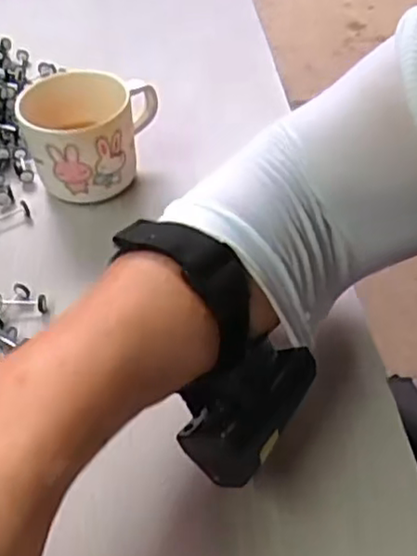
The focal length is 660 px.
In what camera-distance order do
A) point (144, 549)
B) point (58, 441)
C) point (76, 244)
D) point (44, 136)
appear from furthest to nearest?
point (76, 244)
point (44, 136)
point (144, 549)
point (58, 441)

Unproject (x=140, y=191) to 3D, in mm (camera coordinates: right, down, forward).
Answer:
(-49, -62, 477)

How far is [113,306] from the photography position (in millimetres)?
249

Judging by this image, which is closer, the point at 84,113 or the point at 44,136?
the point at 44,136

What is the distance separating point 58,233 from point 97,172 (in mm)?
52

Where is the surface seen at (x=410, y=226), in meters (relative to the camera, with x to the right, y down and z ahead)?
(0.092, -0.024, 0.298)

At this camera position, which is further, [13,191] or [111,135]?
[13,191]

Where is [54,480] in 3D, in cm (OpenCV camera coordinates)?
(-5.0, 6.6, 21.2)

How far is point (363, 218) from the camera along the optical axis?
0.302 m

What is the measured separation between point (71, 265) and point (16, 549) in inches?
10.71

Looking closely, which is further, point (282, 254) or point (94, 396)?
point (282, 254)

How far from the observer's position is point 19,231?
1.480 feet

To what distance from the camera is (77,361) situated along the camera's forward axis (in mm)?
231

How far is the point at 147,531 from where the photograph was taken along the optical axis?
296 millimetres

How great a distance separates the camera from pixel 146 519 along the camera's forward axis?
299mm

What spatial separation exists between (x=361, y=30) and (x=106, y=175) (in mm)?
2070

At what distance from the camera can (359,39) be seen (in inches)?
88.36

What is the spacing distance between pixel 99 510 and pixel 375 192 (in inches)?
7.53

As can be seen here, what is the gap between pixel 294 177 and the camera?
0.297 metres

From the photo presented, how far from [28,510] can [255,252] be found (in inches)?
5.52

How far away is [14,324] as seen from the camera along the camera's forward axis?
1.287 feet

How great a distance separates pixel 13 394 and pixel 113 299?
0.054 meters

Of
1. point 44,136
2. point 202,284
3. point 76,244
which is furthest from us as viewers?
point 76,244
